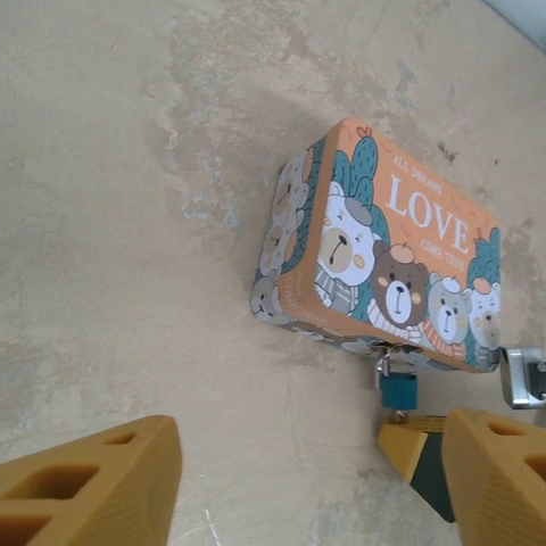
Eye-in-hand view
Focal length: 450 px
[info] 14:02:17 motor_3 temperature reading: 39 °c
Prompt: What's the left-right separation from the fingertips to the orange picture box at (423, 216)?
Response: 7.6 centimetres to the right

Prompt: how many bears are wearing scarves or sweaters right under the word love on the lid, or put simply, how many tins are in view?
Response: there's just one tin.

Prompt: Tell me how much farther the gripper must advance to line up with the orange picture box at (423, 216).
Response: roughly 22.5 centimetres

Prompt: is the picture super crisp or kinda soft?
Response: kinda soft

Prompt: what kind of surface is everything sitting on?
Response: it's a worn, beige surface with scuffed, patchy marks.

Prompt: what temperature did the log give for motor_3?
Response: 39 °c

